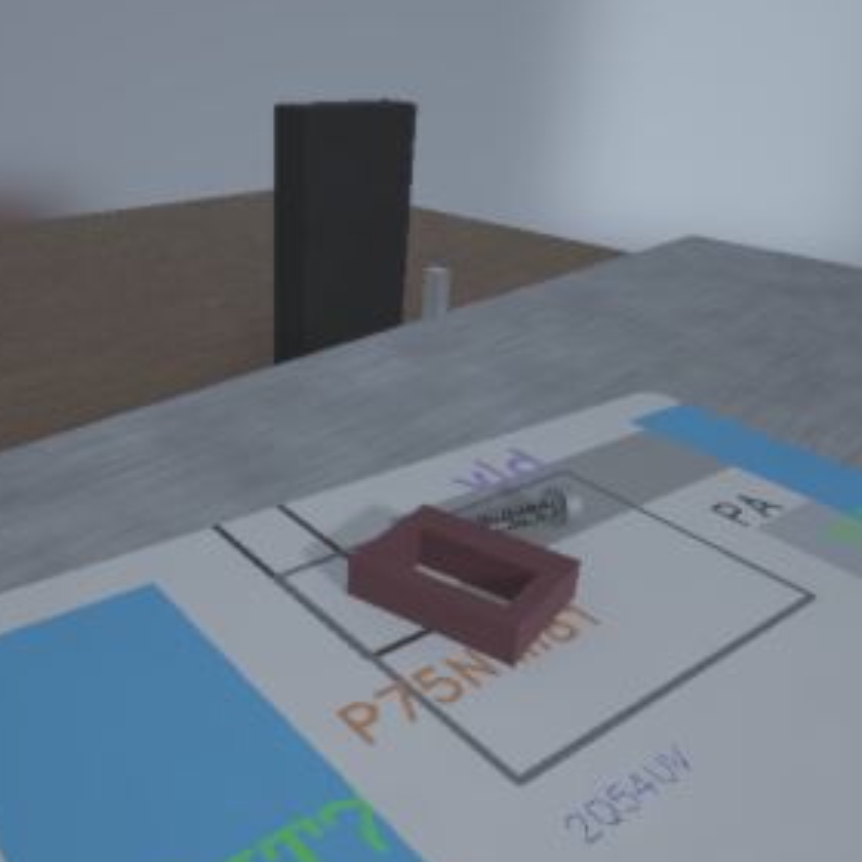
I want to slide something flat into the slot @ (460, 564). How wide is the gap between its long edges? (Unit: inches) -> 1
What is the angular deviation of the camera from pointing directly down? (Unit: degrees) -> 66
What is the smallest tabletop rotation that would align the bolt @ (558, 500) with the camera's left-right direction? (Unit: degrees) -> 34
